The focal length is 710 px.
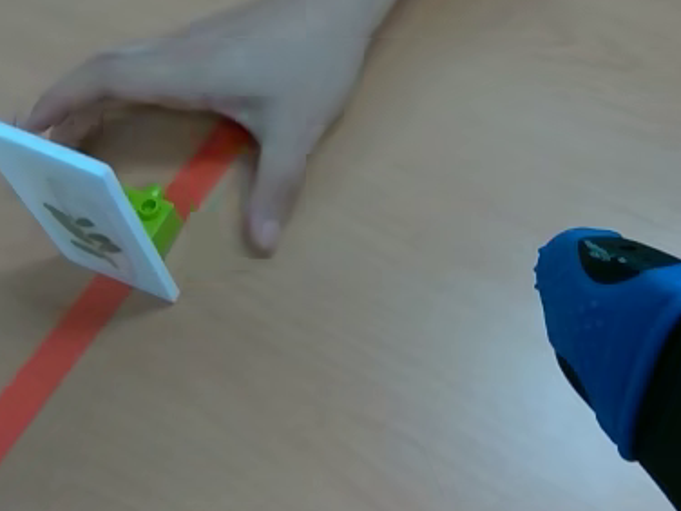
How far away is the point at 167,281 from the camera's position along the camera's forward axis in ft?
1.02

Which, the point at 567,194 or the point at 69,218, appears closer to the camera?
the point at 69,218

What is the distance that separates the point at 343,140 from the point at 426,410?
0.14 metres

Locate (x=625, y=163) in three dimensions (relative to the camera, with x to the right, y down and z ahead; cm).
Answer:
(13.9, -4.5, 34.8)

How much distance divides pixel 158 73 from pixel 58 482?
7.23 inches

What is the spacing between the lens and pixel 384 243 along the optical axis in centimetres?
33.5

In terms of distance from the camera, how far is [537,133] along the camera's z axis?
0.36 meters

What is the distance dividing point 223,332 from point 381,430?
8.2cm

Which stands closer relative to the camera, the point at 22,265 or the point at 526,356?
the point at 526,356

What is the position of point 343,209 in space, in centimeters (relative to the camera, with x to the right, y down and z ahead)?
(0.1, -2.3, 34.4)

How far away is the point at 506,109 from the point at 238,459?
21.6 cm

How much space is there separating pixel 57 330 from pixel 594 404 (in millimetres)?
277

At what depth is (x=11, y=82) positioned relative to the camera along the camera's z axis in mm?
393

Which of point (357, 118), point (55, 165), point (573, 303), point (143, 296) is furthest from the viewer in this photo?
point (357, 118)

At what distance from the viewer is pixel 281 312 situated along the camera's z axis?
0.32 meters

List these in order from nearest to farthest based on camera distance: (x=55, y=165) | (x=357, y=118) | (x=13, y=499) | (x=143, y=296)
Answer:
(x=55, y=165) → (x=13, y=499) → (x=143, y=296) → (x=357, y=118)

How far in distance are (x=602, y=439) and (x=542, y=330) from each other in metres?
0.05

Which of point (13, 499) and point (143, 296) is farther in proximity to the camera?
point (143, 296)

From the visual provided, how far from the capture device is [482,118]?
0.36 m

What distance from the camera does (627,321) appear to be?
3.54 inches

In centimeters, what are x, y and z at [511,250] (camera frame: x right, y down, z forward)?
(7.9, -0.2, 33.0)

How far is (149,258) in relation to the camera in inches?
11.39

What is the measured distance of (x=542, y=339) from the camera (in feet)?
1.02
